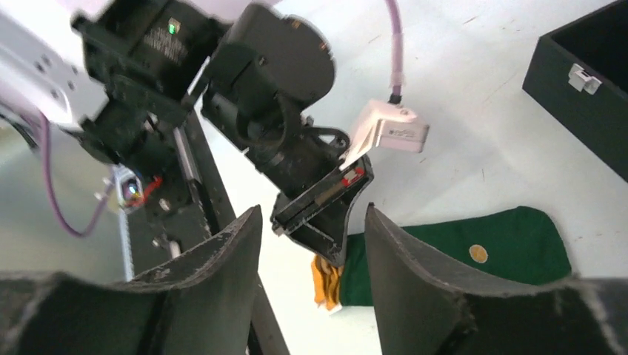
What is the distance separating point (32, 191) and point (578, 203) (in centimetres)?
82.5

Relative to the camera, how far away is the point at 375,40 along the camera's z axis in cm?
50.7

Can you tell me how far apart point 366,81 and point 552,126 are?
0.779ft

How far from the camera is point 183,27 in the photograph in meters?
0.22

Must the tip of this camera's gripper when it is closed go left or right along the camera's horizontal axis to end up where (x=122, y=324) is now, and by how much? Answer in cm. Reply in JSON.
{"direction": "left", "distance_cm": 2.7}

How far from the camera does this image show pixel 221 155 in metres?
0.49

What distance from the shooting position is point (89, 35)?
7.57 inches

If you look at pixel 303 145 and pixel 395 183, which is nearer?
pixel 303 145

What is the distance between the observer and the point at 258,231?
0.14 metres

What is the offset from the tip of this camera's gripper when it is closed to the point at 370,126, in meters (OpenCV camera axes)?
(0.042, -0.055, 0.089)

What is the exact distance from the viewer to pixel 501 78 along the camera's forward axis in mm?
403

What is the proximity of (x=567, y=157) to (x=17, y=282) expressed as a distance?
0.42m

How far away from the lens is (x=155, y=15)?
21.3 cm

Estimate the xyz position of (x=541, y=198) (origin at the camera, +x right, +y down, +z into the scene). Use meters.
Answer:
(0.228, 0.021, 0.321)

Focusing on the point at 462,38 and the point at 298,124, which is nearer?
the point at 298,124

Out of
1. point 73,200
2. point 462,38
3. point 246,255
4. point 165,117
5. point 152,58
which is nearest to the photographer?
point 246,255

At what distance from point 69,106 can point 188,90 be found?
0.673ft

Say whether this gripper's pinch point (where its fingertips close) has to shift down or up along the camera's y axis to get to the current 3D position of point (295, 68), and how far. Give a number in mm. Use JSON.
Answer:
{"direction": "up", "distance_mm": 82}

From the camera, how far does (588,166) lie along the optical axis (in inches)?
12.69

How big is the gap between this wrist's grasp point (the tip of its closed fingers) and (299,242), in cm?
16.1

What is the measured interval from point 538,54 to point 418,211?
0.21 meters

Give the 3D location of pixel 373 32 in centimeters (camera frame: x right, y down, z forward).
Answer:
(9.2, -23.7, 51.7)

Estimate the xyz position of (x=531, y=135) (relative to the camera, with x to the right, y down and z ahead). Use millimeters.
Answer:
(241, -47, 356)

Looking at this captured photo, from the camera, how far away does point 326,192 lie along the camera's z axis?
0.26 m

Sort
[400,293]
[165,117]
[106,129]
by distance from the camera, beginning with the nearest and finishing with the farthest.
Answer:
[400,293], [165,117], [106,129]

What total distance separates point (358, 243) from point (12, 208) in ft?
2.10

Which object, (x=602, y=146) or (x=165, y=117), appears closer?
(x=165, y=117)
